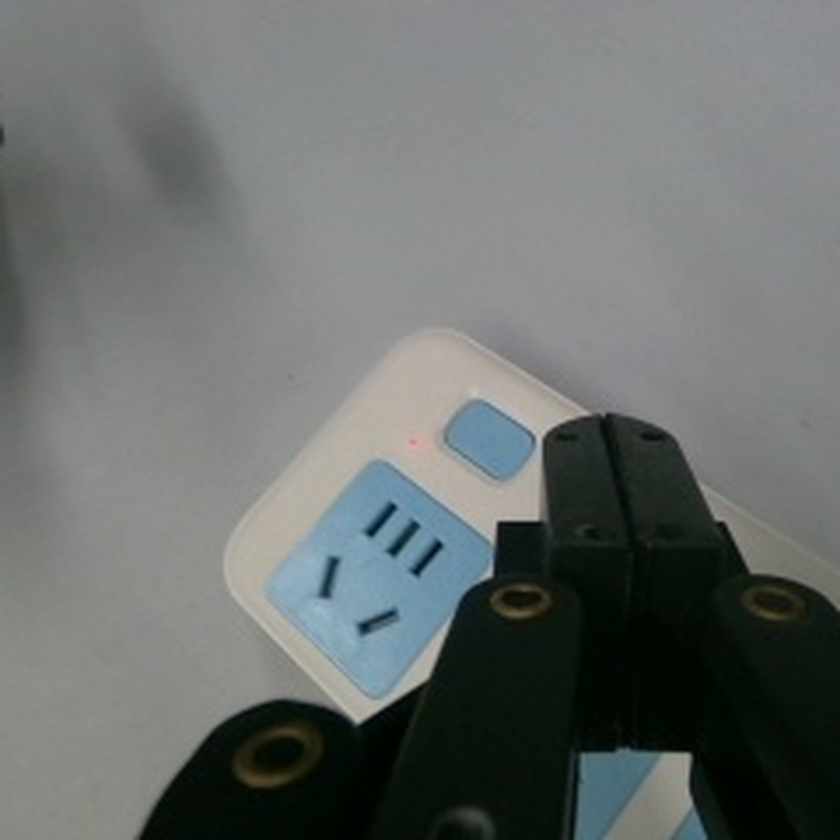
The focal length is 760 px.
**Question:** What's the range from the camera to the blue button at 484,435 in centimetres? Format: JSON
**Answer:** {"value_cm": 15.0}

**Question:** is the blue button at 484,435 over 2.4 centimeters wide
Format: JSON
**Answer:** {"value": false}

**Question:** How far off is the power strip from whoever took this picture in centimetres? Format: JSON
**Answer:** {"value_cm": 14.6}

